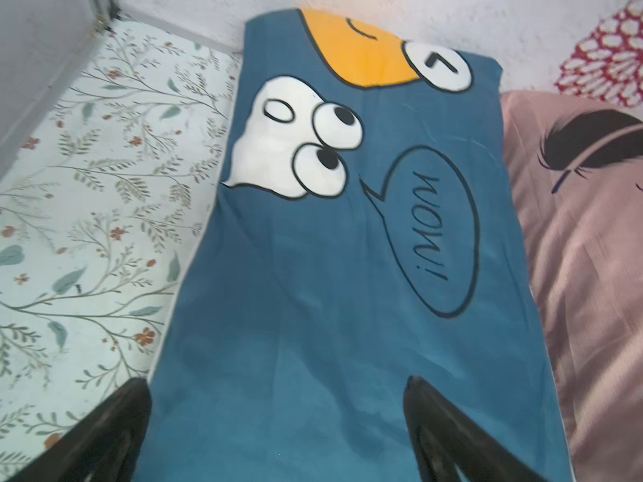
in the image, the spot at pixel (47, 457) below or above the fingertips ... below
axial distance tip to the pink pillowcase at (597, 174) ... 237 mm
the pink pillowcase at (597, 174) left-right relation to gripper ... right
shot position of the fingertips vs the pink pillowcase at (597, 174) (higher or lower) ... lower
